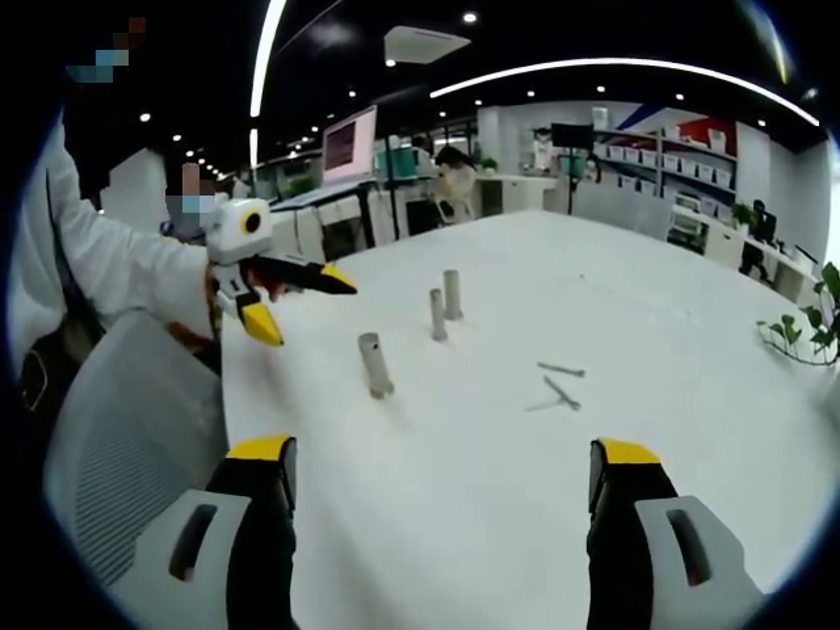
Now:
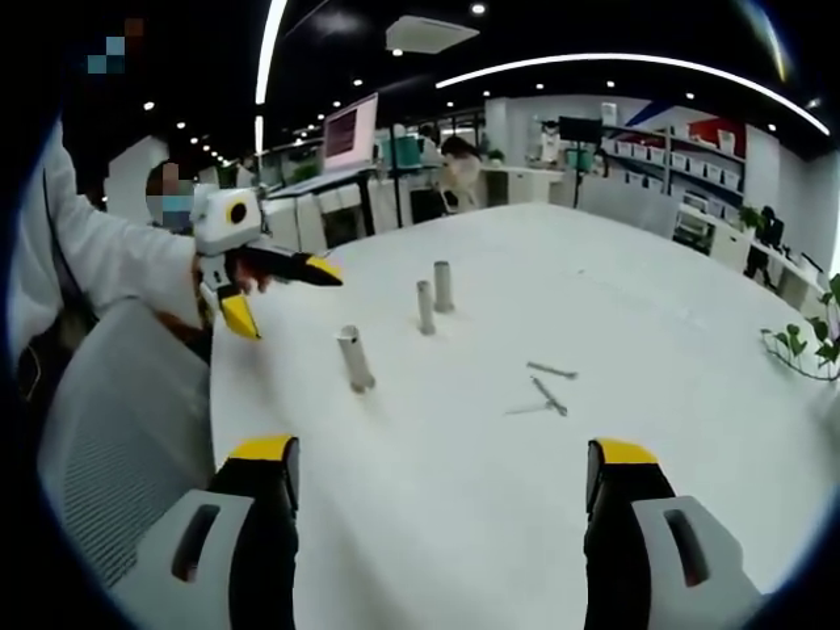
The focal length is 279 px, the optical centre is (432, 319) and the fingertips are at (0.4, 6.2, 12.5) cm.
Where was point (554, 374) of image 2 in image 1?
[563, 373]
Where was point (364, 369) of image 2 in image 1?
[384, 375]
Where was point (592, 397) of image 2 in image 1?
[600, 392]
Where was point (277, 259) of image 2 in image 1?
[291, 268]
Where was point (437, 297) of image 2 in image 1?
[447, 304]
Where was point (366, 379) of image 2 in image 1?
[386, 386]
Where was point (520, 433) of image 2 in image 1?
[536, 428]
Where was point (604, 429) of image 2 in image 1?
[610, 428]
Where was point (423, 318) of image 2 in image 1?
[435, 325]
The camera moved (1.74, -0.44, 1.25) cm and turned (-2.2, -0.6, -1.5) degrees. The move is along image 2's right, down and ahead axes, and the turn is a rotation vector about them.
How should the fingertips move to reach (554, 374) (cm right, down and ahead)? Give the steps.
Match in image 1: (563, 373)
Lens distortion: too large to triangulate
Estimated depth ≈ 25.1 cm
Right of the camera ≈ 11.9 cm
Down from the camera ≈ 5.4 cm
From the fingertips = (right, down, depth) - fingertips = (11.9, 5.4, 25.1) - (0.4, 6.2, 12.5) = (11.5, -0.8, 12.6) cm
Is that point where the fingertips would close? no
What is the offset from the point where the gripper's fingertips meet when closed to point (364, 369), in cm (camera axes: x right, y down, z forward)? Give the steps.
Match in image 1: (384, 375)
Lens distortion: small
With the camera's turn undone = (384, 375) rotated by (2.2, 0.6, 1.5) degrees = (386, 363)
Disparity in x = 386 - 364 = 22 px
Pixels from centre = 386 - 432 = -46 px
Depth = (focal length · move right - pixels from centre · move ahead) / disparity = (279 · 1.74 - (-46) · 1.25) / 22 = (485.46 - (-57.5)) / 22 = 542.96 / 22 = 24.7 cm
Right of the camera ≈ -6.3 cm
Down from the camera ≈ 4.5 cm
From the fingertips = (right, down, depth) - fingertips = (-6.3, 4.5, 24.7) - (0.4, 6.2, 12.5) = (-6.7, -1.7, 12.2) cm
Is that point where the fingertips would close? no
